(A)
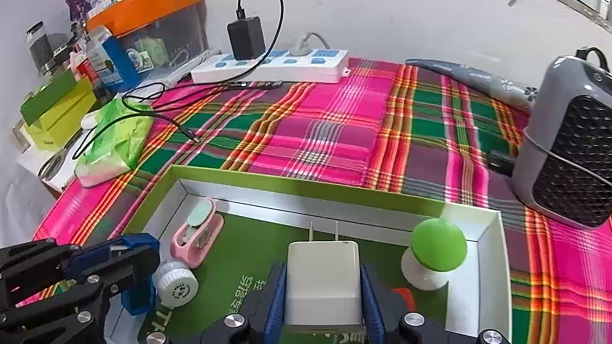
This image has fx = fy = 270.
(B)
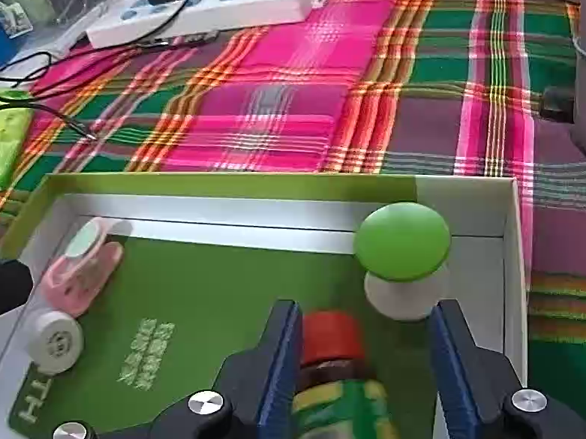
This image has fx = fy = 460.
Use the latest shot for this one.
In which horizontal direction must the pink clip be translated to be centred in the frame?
right
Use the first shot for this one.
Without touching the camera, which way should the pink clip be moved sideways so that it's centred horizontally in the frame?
right
